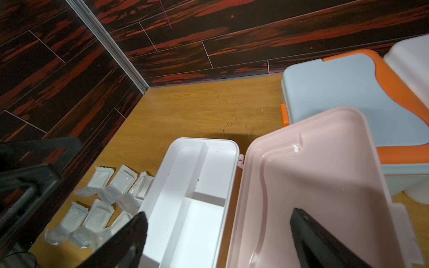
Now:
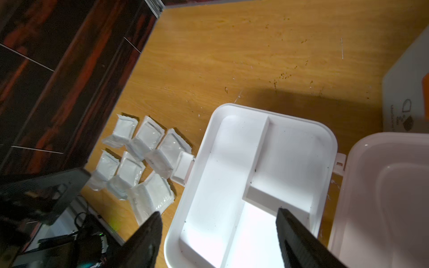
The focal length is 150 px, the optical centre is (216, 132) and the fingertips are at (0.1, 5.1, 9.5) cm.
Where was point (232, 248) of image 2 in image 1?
[178, 241]
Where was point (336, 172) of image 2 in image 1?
[238, 165]
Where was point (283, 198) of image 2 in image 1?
[212, 193]
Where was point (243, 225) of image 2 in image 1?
[186, 220]
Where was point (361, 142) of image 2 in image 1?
[250, 146]
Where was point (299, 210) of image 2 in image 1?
[221, 199]
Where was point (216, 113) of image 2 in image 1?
[172, 145]
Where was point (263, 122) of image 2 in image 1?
[201, 146]
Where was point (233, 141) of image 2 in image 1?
[184, 163]
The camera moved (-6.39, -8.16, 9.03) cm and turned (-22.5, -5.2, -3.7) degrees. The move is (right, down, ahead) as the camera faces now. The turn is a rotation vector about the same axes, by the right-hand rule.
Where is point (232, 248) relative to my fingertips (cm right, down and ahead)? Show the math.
Match in image 1: (178, 241)
Lens distortion: small
Without the rotation = (178, 241) rotated by (22.5, 5.2, 3.7) degrees = (193, 165)
Parallax in y = 165 - 248 = -83 px
Pixels from centre = 165 - 132 = 33 px
Depth = (focal length × move down - pixels from centre × move ahead) / parallax = (150 × (-8.16) - 33 × 9.03) / (-83) = (-1224 - 297.99) / (-83) = -1521.99 / (-83) = 18.3 cm
Right of the camera ≈ 1.8 cm
Down from the camera ≈ 13.1 cm
From the fingertips = (right, down, depth) - fingertips = (1.8, 13.1, 18.3) - (0.1, 5.1, 9.5) = (1.7, 8.0, 8.8) cm
Would closing now pinch that exact spot? no
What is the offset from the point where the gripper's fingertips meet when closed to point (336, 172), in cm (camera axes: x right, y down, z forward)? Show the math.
Match in image 1: (238, 165)
Lens distortion: small
Without the rotation = (238, 165) rotated by (22.5, 5.2, 3.7) degrees = (252, 107)
Parallax in x = 252 - 336 = -84 px
Pixels from centre = 252 - 216 = 36 px
Depth = (focal length × move right - pixels from centre × move ahead) / parallax = (150 × (-6.39) - 36 × 9.03) / (-84) = (-958.5 - 325.08) / (-84) = -1283.58 / (-84) = 15.3 cm
Right of the camera ≈ 12.2 cm
Down from the camera ≈ 3.7 cm
From the fingertips = (right, down, depth) - fingertips = (12.2, 3.7, 15.3) - (0.1, 5.1, 9.5) = (12.1, -1.4, 5.8) cm
Would closing now pinch that exact spot? no
